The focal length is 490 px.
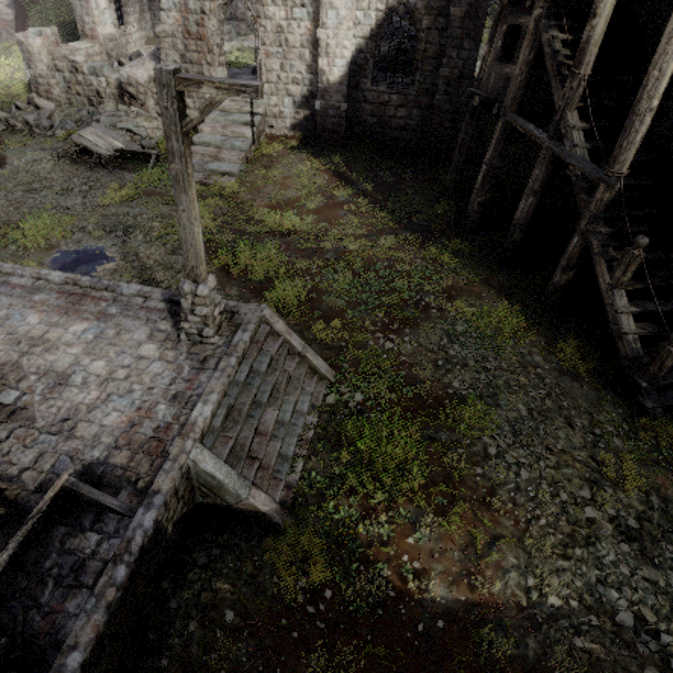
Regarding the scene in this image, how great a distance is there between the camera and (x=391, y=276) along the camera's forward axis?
14504mm

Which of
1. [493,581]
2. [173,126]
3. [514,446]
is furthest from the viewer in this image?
[514,446]

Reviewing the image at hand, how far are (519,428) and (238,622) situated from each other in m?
6.57

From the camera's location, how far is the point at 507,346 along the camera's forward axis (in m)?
12.3

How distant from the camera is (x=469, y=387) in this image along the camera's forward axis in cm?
1119

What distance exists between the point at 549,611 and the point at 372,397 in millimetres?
4878

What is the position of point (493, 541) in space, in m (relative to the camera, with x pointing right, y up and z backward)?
(2.66, -3.49, -8.40)

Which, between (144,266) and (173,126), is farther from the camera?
(144,266)

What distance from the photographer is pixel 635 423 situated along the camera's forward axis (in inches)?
420

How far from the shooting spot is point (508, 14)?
1426cm

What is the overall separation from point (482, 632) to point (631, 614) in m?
2.38

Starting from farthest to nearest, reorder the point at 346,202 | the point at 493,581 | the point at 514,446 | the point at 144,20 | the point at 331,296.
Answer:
the point at 144,20 > the point at 346,202 > the point at 331,296 > the point at 514,446 > the point at 493,581

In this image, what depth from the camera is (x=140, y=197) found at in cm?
1751

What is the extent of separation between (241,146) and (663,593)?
63.5 ft

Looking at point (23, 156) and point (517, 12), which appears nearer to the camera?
point (517, 12)

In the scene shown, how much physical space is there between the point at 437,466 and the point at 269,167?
15327 mm

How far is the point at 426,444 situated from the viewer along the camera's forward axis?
9862mm

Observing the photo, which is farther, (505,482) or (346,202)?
(346,202)

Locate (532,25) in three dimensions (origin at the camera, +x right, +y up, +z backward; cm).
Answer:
(525, 835, -1312)

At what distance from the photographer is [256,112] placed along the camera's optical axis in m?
21.3

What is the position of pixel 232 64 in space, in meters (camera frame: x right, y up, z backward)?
(-5.72, 14.95, -26.24)

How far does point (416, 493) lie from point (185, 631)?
14.3ft

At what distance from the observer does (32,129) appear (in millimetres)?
21890
